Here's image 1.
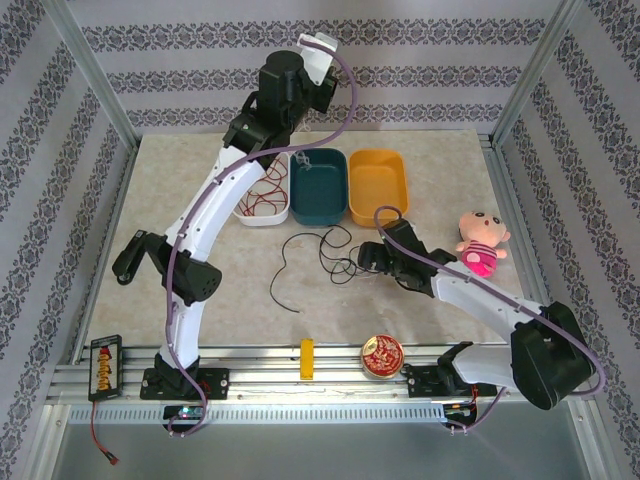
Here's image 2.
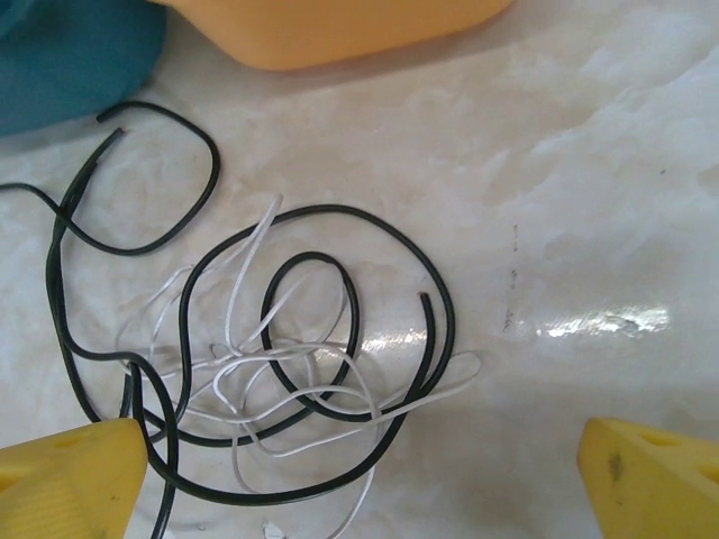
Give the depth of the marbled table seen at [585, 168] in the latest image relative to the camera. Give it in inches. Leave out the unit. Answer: 6.2
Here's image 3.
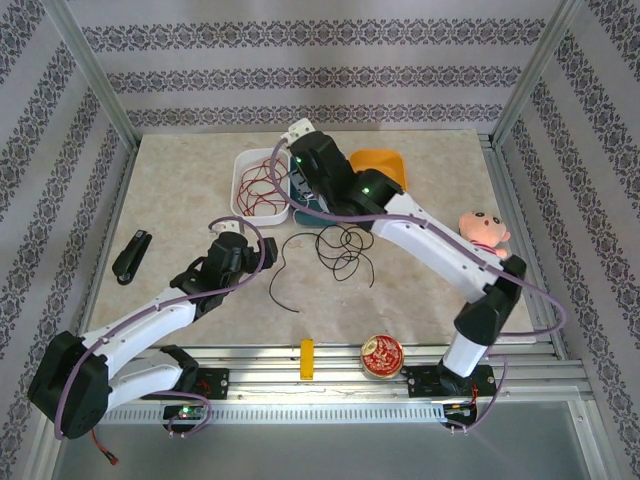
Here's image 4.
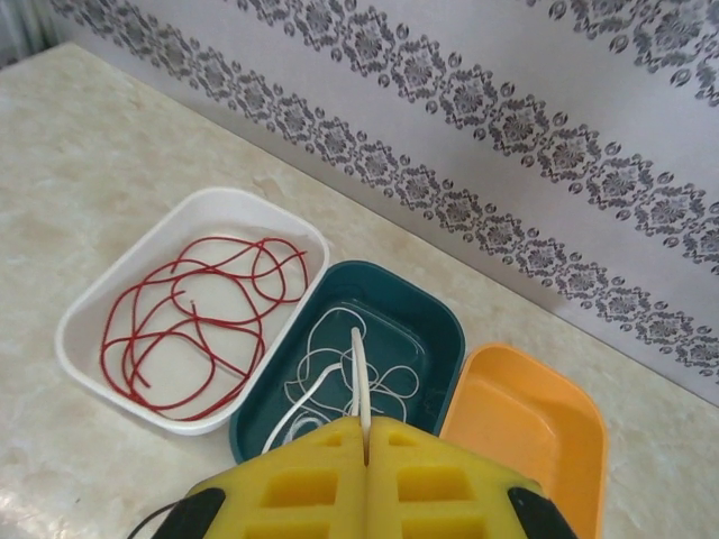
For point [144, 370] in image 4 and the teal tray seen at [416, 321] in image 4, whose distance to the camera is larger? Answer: teal tray seen at [416, 321] in image 4
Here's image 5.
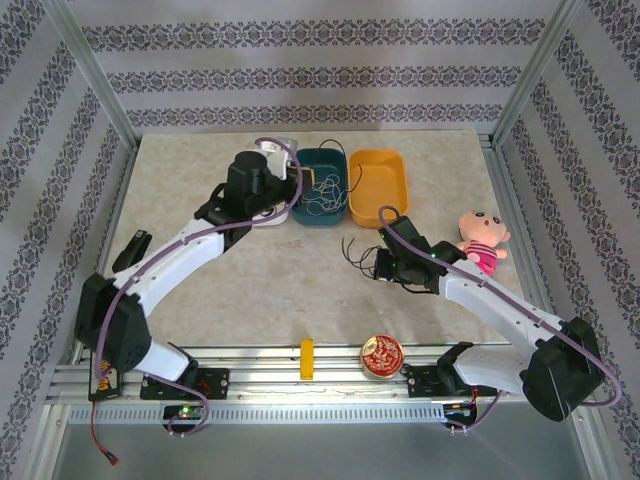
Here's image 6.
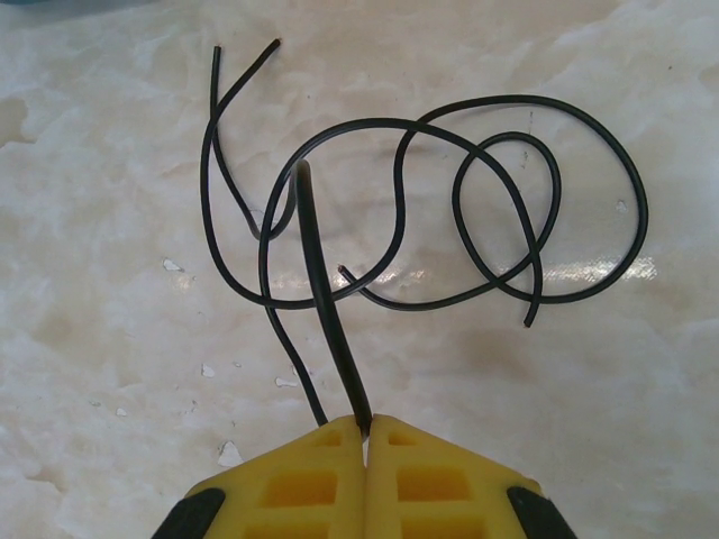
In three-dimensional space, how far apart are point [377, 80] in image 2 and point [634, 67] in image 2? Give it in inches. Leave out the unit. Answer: 3.7
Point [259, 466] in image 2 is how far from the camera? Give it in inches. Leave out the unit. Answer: 6.8
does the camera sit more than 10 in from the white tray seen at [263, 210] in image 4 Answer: yep
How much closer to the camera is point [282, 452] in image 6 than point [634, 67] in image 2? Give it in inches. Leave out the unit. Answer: 3.2
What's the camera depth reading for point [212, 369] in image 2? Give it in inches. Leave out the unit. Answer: 7.2
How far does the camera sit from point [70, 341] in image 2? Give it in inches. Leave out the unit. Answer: 7.9
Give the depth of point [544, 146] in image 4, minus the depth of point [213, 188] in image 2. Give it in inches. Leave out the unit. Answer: 10.5
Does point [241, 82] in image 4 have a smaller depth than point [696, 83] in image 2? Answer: nope
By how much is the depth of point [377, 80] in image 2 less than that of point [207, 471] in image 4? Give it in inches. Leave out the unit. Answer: 7.8
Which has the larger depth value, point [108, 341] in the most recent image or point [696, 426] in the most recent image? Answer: point [108, 341] in the most recent image
